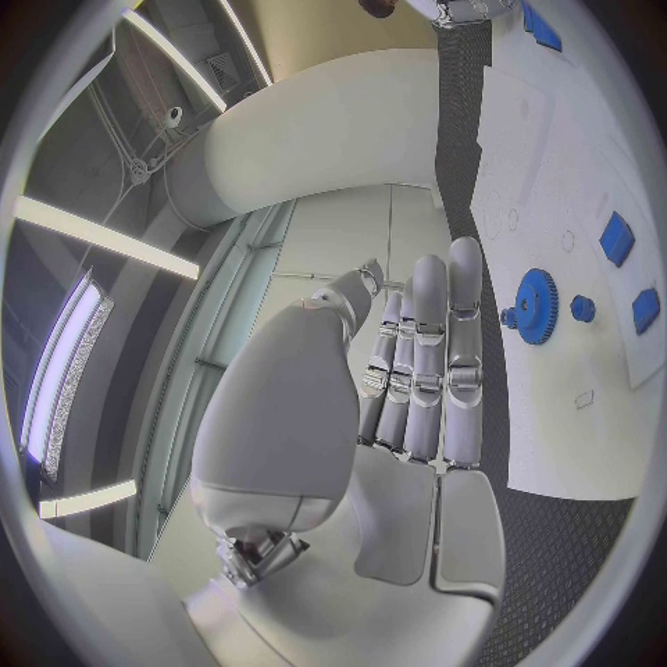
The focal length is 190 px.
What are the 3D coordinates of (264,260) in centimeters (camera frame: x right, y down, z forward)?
(-65.3, -55.1, 160.0)

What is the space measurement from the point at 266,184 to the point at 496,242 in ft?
4.663

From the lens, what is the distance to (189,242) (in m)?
1.458

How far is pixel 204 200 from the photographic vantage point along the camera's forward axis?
1261 mm

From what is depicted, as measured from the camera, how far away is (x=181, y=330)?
3.830 feet

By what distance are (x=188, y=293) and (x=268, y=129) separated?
1.118 metres

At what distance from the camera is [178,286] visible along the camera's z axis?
128.1cm

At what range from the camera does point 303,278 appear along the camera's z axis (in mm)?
1298

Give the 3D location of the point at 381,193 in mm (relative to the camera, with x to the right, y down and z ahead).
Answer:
(373, -949, 1387)

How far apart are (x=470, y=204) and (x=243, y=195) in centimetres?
151.9

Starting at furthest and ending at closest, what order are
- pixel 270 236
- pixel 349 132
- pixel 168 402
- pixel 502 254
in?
pixel 270 236, pixel 168 402, pixel 349 132, pixel 502 254

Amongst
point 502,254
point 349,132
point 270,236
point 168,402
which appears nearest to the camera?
point 502,254

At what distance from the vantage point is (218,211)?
1359 millimetres

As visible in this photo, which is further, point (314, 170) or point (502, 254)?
point (314, 170)

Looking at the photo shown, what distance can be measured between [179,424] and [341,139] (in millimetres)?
2030

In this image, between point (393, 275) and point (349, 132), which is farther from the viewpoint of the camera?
point (393, 275)

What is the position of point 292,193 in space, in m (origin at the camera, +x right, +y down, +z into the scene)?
(-0.315, -0.816, 1.193)

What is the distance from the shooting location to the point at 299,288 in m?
1.282

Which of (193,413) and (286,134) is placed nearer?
(286,134)

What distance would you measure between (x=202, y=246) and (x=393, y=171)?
169.5cm

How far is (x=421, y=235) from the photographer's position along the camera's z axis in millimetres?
1178

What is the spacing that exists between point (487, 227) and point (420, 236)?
1.083 meters

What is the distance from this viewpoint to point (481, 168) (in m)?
0.217
